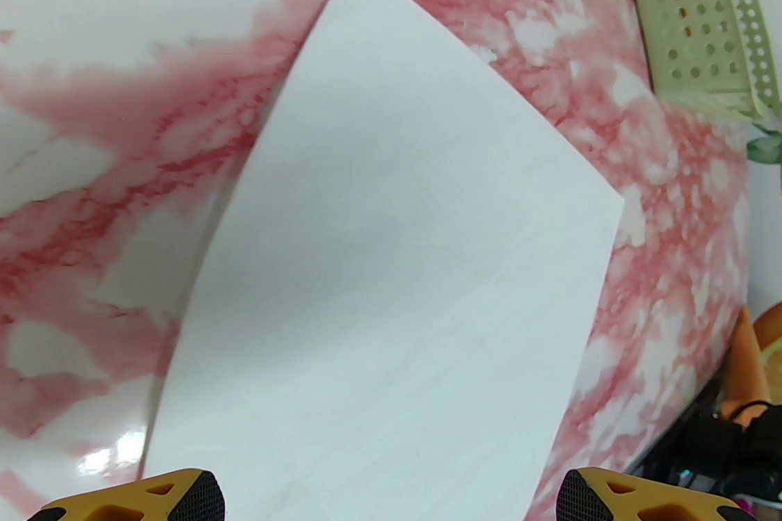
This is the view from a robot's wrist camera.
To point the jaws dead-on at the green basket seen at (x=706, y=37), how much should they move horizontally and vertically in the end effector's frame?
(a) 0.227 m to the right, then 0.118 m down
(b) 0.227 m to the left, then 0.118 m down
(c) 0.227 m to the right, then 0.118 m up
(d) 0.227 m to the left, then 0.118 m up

c

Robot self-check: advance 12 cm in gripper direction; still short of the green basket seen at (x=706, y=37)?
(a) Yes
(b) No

a

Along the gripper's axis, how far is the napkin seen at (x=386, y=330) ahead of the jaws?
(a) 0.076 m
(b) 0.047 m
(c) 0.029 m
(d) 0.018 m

a

